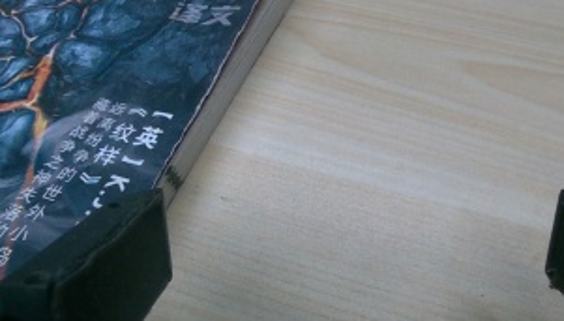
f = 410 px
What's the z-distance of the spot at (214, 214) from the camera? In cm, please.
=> 12.4 centimetres
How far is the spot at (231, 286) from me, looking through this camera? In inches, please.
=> 4.4 inches
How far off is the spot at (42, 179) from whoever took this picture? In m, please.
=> 0.136 metres
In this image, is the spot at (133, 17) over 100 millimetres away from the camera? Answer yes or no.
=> yes
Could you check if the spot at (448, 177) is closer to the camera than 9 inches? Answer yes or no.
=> yes
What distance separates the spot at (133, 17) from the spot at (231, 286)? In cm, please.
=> 12.7 centimetres
